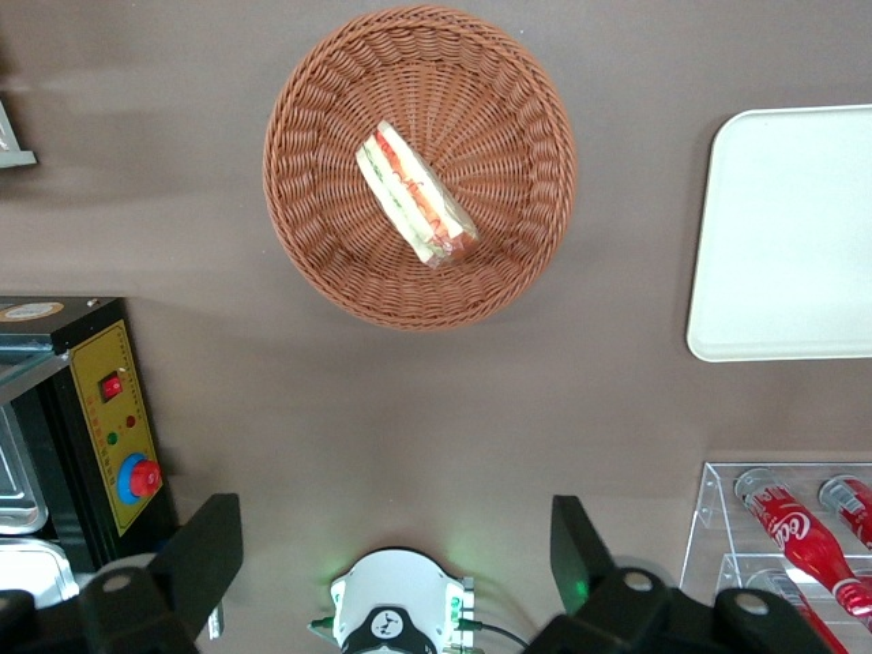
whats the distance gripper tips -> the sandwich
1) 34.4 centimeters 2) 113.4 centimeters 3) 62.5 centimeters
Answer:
1)
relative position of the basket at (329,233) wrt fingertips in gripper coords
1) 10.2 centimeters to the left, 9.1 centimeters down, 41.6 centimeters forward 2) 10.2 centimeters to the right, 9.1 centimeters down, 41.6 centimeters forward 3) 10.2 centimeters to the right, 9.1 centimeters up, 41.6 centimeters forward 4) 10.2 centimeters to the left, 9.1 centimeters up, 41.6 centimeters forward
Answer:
4)
